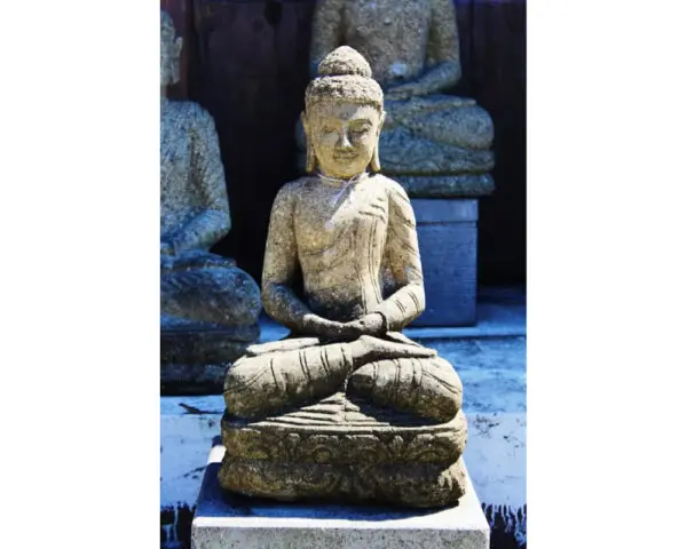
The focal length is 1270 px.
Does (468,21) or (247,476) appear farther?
(468,21)

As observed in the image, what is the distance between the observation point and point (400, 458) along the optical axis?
3426 mm

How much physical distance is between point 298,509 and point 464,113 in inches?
102

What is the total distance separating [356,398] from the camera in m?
3.48

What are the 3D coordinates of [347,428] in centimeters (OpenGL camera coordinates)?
(1, -42, -342)

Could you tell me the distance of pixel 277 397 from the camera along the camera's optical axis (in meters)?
3.45

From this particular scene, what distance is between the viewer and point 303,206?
368 centimetres

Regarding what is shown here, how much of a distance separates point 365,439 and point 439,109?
8.13ft

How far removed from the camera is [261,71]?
6133mm

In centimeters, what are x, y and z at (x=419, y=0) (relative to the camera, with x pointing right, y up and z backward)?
(34, 124, -571)

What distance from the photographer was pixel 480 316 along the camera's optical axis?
593 centimetres

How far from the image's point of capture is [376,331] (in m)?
3.60

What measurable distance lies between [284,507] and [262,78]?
313cm

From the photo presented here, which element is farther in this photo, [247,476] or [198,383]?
[198,383]

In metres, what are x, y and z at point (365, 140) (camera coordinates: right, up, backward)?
(0.06, 0.39, -3.64)

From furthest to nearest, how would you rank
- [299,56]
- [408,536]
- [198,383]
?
[299,56], [198,383], [408,536]

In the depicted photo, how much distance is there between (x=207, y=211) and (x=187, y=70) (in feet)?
3.10

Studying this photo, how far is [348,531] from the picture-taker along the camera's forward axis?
3.35 metres

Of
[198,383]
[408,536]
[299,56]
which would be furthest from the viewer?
[299,56]

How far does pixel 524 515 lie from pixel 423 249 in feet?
4.69

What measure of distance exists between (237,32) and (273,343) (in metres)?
2.86

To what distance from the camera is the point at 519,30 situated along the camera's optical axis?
6.29 m
